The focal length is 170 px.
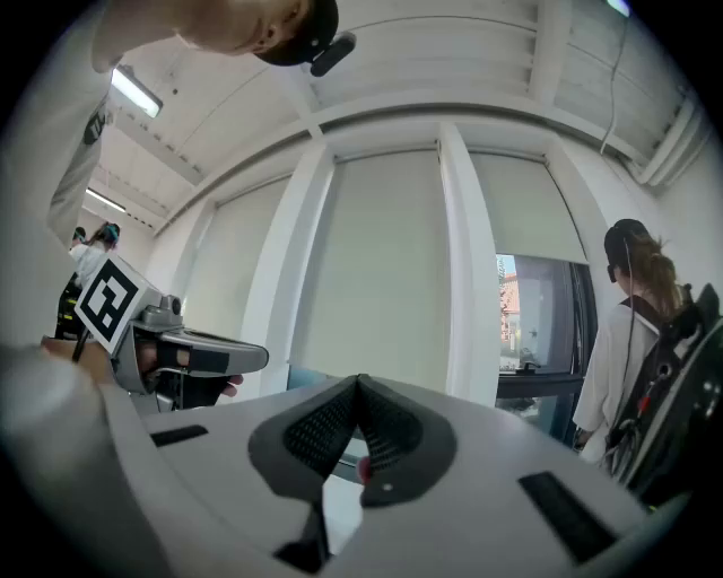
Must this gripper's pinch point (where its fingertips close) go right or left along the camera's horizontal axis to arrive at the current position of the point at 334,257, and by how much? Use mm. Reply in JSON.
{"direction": "left", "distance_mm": 132}

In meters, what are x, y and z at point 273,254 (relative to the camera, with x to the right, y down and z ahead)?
(-0.441, -0.186, 0.787)

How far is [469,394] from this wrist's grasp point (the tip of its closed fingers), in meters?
0.476

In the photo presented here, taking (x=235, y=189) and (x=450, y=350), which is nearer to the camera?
(x=450, y=350)

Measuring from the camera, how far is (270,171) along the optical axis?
128.6 cm

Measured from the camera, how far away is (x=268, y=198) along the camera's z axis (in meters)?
1.311

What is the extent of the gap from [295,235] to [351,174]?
59.9 cm

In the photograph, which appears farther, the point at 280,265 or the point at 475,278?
the point at 280,265

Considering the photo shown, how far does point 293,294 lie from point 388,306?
473mm

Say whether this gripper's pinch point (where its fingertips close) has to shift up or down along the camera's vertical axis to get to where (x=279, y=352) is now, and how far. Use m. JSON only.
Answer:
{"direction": "down", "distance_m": 0.238}

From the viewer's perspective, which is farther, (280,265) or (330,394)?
(280,265)

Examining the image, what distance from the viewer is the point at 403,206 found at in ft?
2.710

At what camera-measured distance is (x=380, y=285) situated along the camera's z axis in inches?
29.42

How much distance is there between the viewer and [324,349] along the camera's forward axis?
0.739m

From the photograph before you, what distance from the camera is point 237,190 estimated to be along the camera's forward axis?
4.882ft

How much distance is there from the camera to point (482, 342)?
0.414m

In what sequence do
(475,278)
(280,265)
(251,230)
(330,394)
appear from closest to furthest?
1. (330,394)
2. (475,278)
3. (280,265)
4. (251,230)

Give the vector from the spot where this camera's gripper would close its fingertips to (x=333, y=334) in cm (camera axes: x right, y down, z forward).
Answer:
(-12.0, 14.1, 63.9)

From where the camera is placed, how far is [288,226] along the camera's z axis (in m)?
0.816

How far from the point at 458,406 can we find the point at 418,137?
4.563ft

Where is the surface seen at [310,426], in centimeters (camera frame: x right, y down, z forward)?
(-2.2, 5.7, 6.0)

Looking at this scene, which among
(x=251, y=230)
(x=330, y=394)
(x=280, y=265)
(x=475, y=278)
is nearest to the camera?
(x=330, y=394)

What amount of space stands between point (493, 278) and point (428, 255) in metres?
0.313

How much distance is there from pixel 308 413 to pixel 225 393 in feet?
0.560

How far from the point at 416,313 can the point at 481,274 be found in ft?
0.958

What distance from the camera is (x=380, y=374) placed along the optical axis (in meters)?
0.644

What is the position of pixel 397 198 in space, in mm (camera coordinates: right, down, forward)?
(191, -511, 851)
